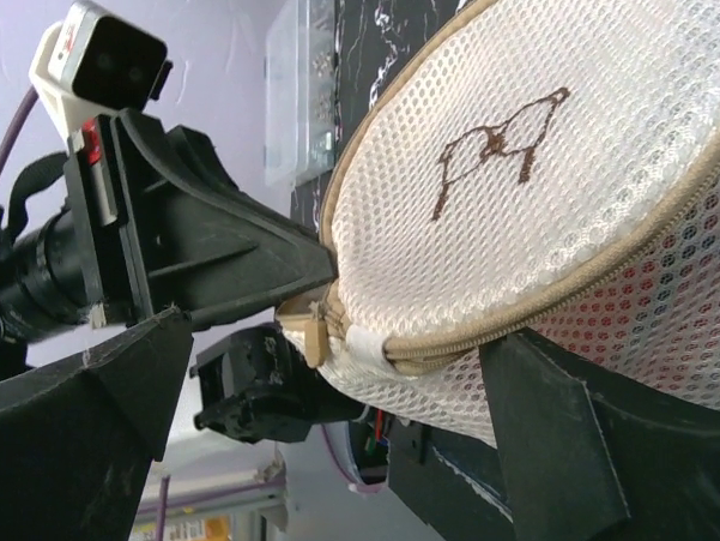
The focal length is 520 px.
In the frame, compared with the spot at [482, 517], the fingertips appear higher.
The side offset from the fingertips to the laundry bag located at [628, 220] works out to 7 cm to the right.
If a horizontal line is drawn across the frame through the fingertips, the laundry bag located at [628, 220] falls above it.
